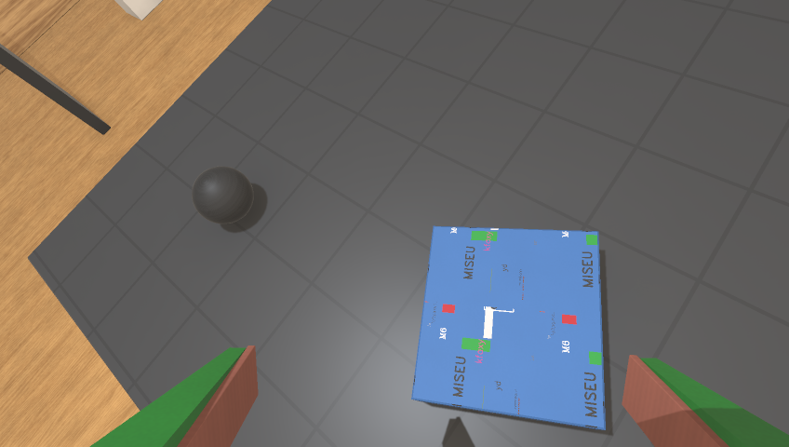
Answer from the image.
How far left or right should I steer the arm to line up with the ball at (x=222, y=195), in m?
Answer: 0.126 meters left
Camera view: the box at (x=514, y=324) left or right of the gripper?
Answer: right
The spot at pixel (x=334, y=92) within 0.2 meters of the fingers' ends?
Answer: no
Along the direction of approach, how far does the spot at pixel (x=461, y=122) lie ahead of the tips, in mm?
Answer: 208 millimeters
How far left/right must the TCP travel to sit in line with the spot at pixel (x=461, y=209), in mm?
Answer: 27 millimeters right
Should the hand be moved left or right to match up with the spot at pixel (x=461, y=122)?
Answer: right
